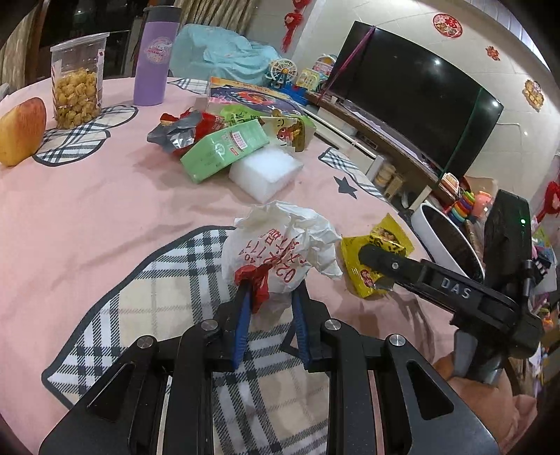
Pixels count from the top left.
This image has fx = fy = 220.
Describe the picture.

A black gripper reaches over a pink-covered table with a crumpled clear wrapper, small boxes, packets and jars, with a dark screen behind.

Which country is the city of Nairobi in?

Nairobi is in Kenya.

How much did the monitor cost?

I can't tell the monitor's price from a photo.

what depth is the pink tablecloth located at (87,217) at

Roughly 12.4 centimetres.

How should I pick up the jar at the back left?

Grip its sides gently and keep it upright.

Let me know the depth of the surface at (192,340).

Roughly 6.9 centimetres.

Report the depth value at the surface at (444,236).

Roughly 35.1 centimetres.

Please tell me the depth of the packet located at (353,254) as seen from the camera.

Roughly 17.6 centimetres.

